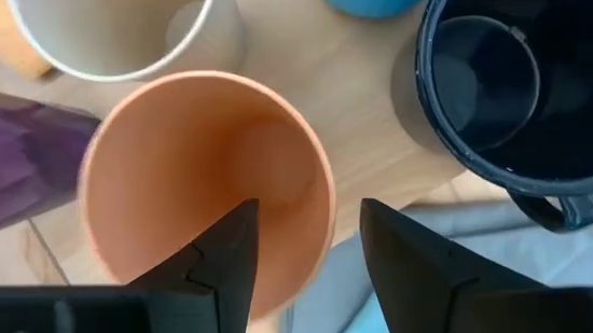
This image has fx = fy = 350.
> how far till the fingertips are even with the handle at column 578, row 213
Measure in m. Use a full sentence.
Looking down the gripper's axis, the fingertips are behind the handle at column 578, row 213 by 0.033 meters.
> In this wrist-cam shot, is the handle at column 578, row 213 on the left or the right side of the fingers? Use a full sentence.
The lateral correction needed for the handle at column 578, row 213 is to the right.
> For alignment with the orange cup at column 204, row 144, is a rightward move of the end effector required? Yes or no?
No.
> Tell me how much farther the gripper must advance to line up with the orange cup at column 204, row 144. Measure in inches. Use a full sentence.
In the pointing direction, the distance still to close between the jaws and the orange cup at column 204, row 144 is 2.6 inches.
